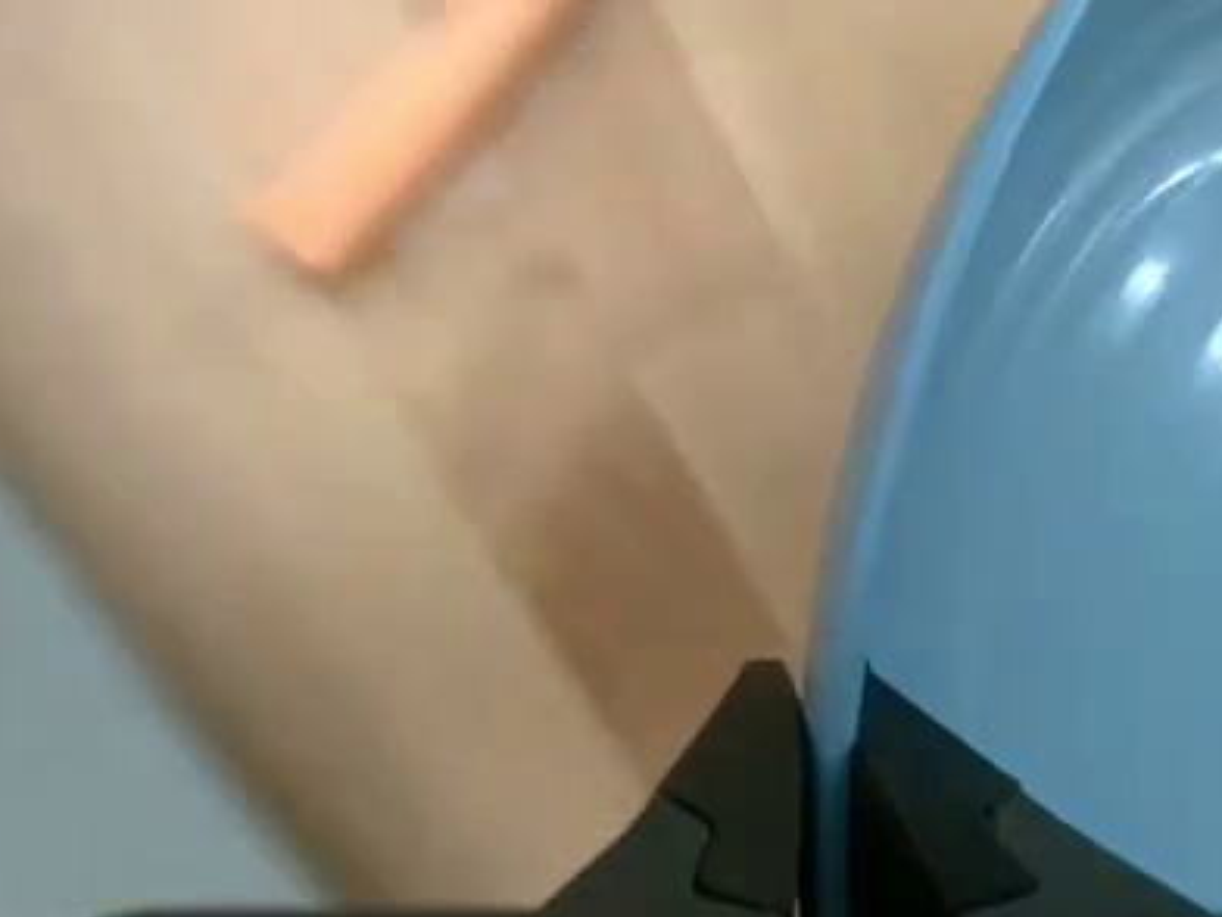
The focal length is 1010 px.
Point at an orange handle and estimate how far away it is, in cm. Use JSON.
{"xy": [360, 176], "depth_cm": 20.9}
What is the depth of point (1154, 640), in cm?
13.0
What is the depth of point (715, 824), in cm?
7.1
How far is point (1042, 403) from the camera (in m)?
0.12
